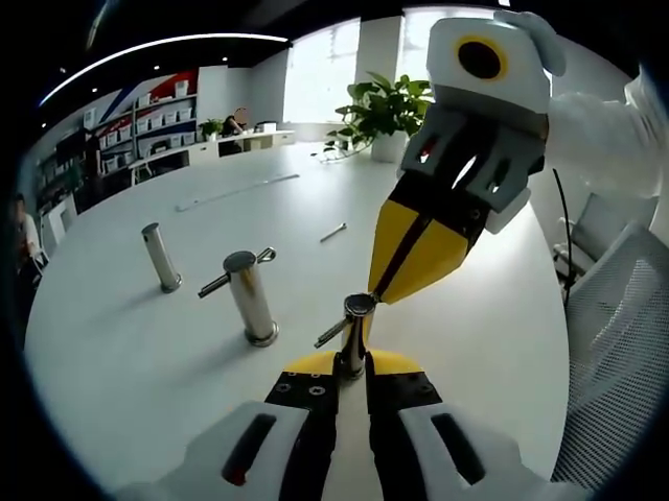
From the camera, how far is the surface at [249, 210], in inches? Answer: It's roughly 12.7 in from the lens.
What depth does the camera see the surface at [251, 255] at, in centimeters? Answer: It's roughly 11.5 cm from the lens.
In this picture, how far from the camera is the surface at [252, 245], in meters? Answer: About 0.240 m.
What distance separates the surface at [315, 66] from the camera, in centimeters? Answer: 267.7 cm.
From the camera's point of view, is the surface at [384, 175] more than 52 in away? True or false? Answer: false
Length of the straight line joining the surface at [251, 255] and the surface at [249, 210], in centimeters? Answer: approx 24.2 cm
